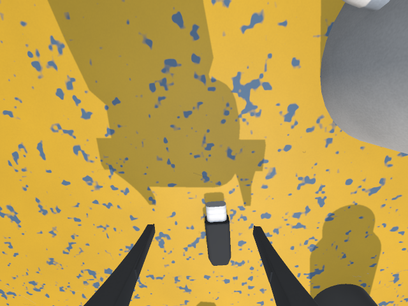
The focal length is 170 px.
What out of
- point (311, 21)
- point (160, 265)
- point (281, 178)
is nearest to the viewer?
point (311, 21)

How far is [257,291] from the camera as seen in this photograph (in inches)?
5.31

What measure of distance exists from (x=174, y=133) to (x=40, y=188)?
93 millimetres

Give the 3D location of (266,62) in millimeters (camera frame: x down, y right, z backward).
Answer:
(-45, 31, -84)

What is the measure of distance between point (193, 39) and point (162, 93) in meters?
0.030

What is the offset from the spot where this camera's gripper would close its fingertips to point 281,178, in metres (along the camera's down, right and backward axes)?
(-0.028, 0.047, -0.005)

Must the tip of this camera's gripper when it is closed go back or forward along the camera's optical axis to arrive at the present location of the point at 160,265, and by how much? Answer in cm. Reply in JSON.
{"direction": "forward", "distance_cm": 2.8}

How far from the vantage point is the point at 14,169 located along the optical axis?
10.3cm

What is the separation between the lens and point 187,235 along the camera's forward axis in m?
0.118

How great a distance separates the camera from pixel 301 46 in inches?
3.22

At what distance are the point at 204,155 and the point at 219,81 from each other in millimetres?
40

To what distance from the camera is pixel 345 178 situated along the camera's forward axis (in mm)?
103

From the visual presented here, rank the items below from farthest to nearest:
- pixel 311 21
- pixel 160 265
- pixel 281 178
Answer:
pixel 160 265 → pixel 281 178 → pixel 311 21

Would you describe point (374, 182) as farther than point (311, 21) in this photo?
Yes

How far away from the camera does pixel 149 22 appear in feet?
0.260

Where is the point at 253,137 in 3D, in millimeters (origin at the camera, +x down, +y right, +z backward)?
(-8, 28, -96)

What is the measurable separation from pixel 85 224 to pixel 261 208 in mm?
118

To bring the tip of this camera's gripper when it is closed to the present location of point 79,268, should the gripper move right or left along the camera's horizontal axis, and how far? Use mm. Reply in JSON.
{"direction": "left", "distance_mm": 94}

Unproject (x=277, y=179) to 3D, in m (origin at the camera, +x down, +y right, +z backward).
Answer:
(0.016, 0.045, -0.104)

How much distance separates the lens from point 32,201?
110mm

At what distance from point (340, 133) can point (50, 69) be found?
0.514 ft

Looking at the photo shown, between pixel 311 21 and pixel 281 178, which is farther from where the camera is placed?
pixel 281 178

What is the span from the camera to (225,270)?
0.128 metres

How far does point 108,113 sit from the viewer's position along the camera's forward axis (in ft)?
0.303

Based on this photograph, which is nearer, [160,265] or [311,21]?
[311,21]

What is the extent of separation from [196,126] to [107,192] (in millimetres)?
70

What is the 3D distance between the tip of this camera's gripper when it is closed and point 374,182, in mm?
107
